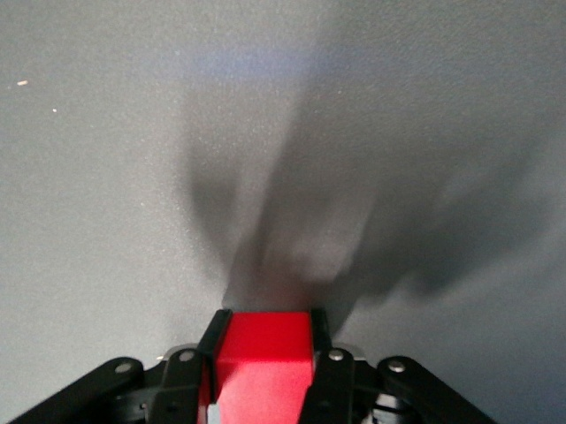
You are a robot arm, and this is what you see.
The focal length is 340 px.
Q1. Estimate how far from the lens the spot at pixel (345, 40) is. Tell me briefly.
A1. 10 centimetres, roughly.

Q2. camera to the spot at pixel (443, 357) distance pls
Tell me briefly.
A2. Looks like 15 centimetres.

Q3. Could you estimate how far the spot at pixel (331, 215) is from the camera? Tell me briefly.
A3. 13 centimetres from the camera.

Q4. what is distance of the spot at pixel (5, 197) to the camera
Tell me briefly.
A4. Somewhere near 13 centimetres.

